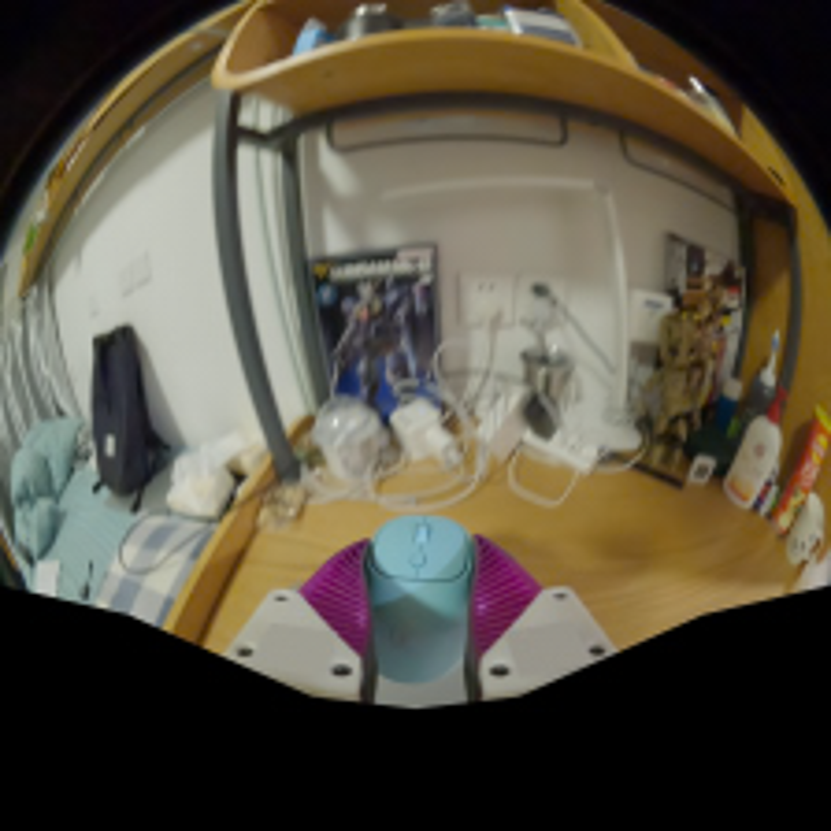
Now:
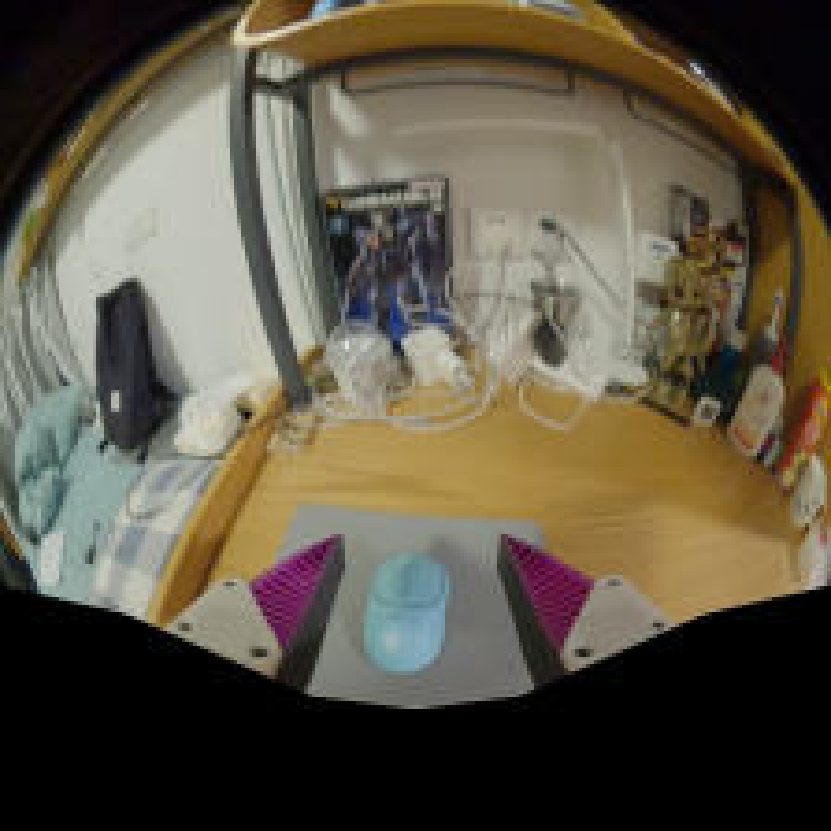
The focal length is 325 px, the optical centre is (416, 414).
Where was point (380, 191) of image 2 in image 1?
[369, 259]
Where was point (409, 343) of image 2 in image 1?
[398, 418]
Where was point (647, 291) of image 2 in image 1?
[640, 351]
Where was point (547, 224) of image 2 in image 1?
[538, 289]
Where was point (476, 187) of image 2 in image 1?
[467, 252]
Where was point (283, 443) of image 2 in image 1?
[272, 518]
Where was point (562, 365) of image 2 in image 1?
[553, 437]
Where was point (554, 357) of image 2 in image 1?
[545, 430]
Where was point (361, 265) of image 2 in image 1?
[350, 337]
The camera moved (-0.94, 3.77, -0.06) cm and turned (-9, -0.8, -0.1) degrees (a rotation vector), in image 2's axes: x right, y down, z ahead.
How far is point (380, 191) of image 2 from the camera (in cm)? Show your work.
Same point in image 1: (369, 259)
Lens distortion: too large to triangulate
Depth ≈ 38.0 cm
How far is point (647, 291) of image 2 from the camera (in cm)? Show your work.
Same point in image 1: (640, 351)
Lens distortion: too large to triangulate
Depth ≈ 45.9 cm
